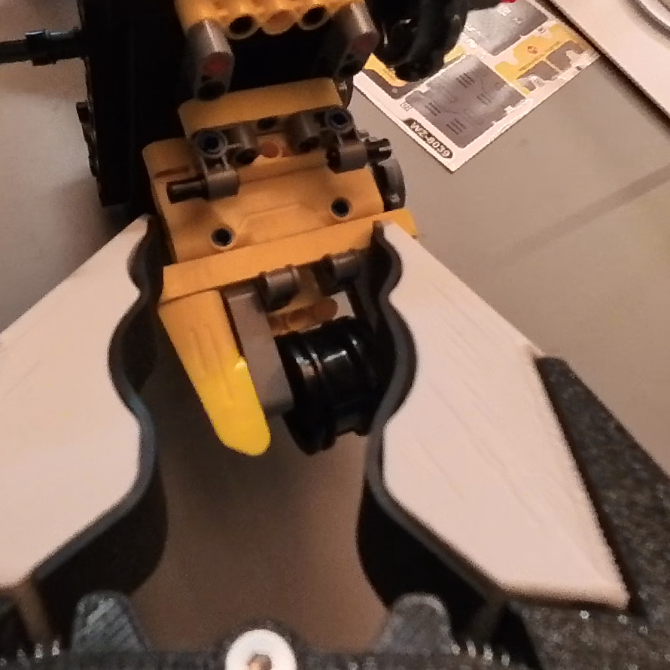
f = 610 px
Estimate how far from the lens the sticker sheet @ (490, 67) is. I need it in millimeters. 289
How far is pixel (45, 304) from where the picture was taken (millimeters)? 99
For this image, is pixel (531, 539) less than 40mm away from the camera? Write 1 for yes and 0 for no. 0
Range to pixel (506, 286) (millimeters)? 242
How much distance separates the camera from pixel (662, 627) (millimeters)? 66
Let me know the depth of pixel (317, 461). I need it in millimeters. 197
pixel (541, 397) vs pixel (560, 334), which is further away pixel (560, 334)
